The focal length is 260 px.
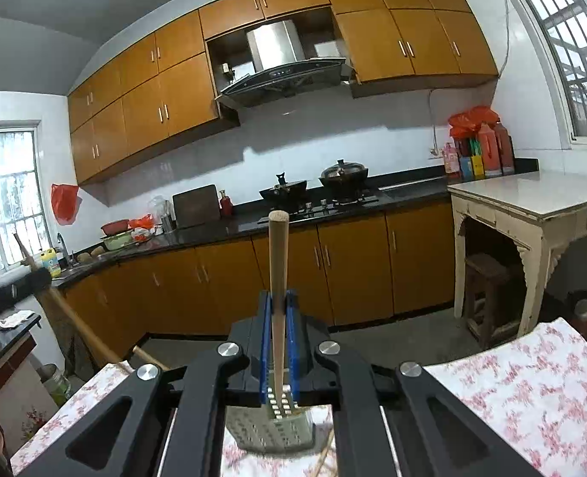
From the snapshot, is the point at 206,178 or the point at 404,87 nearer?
the point at 404,87

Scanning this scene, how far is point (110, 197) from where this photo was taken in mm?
2185

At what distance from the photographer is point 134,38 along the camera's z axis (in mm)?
1406

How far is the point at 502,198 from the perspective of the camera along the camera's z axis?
726mm

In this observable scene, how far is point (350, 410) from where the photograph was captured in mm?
55

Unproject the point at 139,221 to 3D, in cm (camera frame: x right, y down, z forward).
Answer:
(-136.8, -14.4, 205.2)

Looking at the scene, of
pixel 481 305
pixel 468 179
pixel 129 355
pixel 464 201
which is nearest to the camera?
pixel 464 201

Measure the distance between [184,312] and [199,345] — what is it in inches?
10.37

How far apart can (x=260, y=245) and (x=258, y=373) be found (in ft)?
4.624

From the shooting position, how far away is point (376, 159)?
69.88 inches

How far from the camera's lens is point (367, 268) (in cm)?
142.9

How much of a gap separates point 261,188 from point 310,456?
71.65 inches

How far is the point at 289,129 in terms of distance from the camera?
1.808 metres

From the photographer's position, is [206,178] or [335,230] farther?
[206,178]

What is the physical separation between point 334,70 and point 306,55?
456 mm

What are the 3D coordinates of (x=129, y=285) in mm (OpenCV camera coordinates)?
(-1254, 375, 1712)

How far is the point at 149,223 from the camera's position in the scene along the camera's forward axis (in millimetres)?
2071

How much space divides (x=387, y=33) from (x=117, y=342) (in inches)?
110.56

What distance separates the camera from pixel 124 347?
1555 millimetres

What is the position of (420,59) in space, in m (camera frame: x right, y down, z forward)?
(0.815, -1.105, 1.219)

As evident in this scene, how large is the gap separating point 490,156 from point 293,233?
4.588ft

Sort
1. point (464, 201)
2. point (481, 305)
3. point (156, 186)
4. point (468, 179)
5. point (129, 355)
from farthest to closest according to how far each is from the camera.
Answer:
point (156, 186) → point (129, 355) → point (468, 179) → point (481, 305) → point (464, 201)

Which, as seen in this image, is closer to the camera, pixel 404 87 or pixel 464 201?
pixel 464 201
